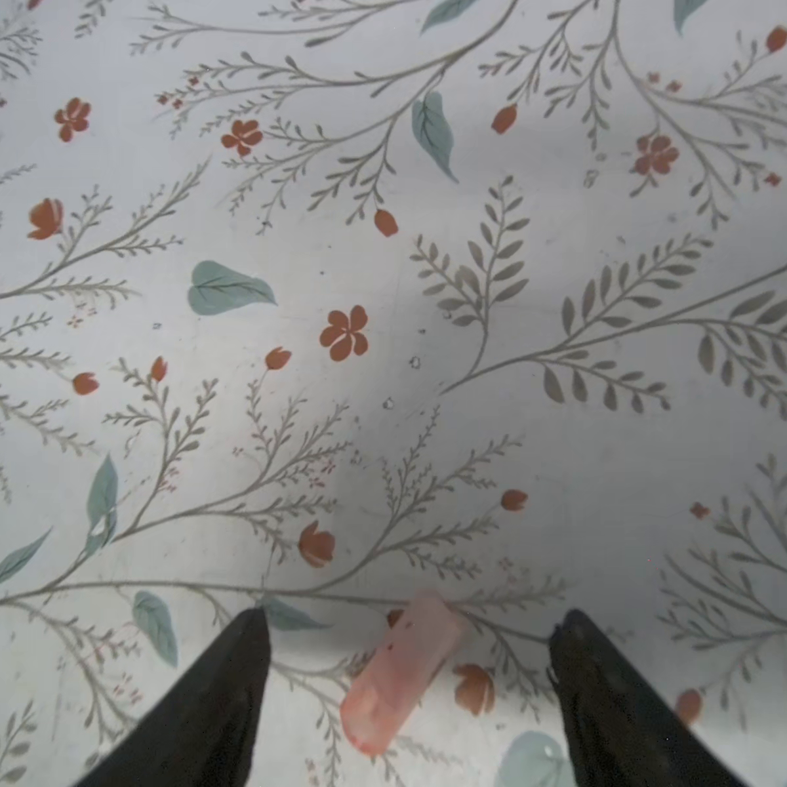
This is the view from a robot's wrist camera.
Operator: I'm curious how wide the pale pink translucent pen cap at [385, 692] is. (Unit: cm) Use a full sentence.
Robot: In reality, the pale pink translucent pen cap at [385, 692] is 1.6 cm wide.
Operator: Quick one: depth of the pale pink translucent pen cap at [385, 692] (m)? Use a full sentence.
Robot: The camera is separated from the pale pink translucent pen cap at [385, 692] by 0.119 m.
